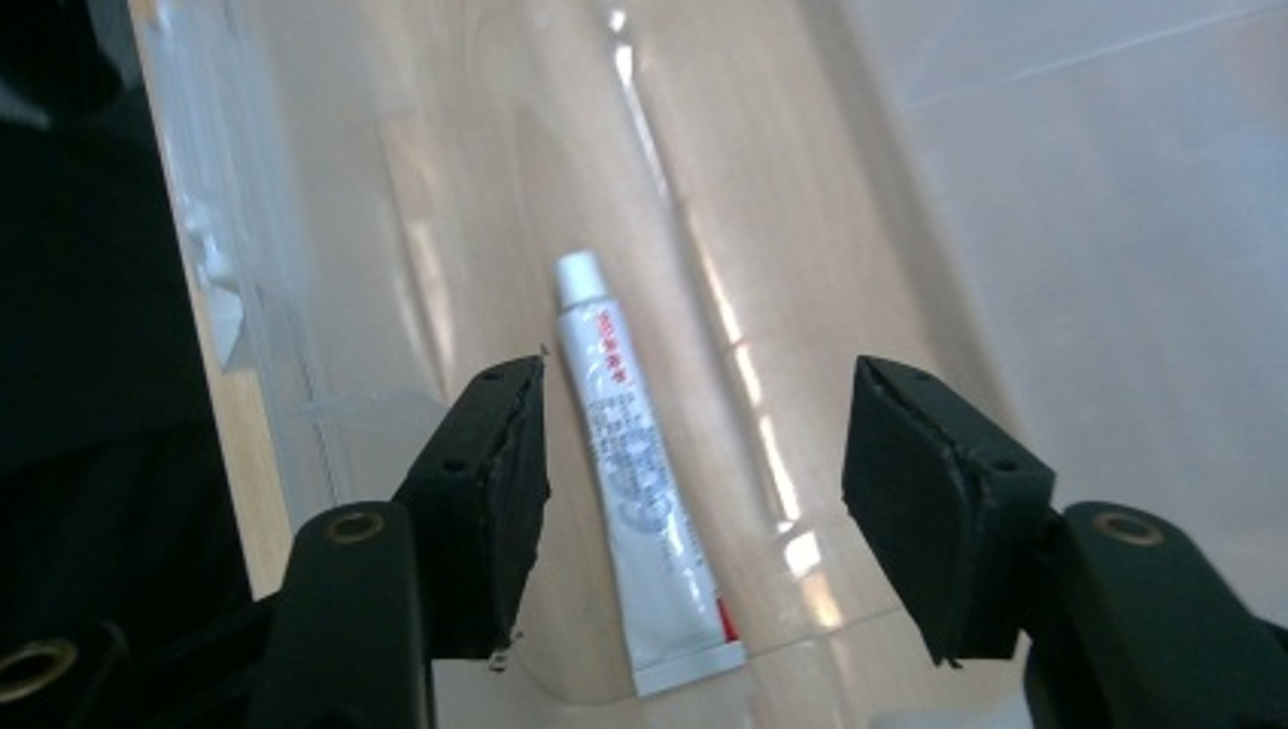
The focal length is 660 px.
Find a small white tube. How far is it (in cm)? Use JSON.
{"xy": [639, 502], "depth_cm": 19.5}
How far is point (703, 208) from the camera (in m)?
0.233
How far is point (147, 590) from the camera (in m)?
0.204
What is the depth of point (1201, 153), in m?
0.240
